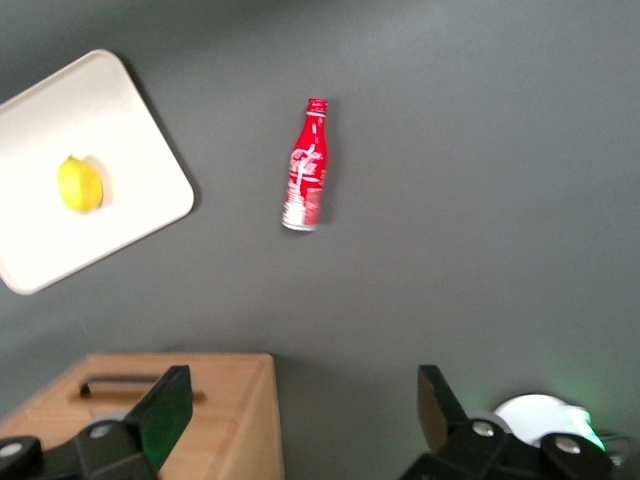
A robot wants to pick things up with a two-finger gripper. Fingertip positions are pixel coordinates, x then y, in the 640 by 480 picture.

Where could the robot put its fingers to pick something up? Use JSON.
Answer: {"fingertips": [[55, 188], [110, 182]]}

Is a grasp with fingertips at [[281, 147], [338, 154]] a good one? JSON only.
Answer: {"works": true}

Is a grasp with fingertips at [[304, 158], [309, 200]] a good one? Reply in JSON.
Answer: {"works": false, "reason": "too_narrow"}

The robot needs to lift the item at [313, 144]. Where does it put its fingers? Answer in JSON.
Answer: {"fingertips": [[284, 161], [332, 167]]}

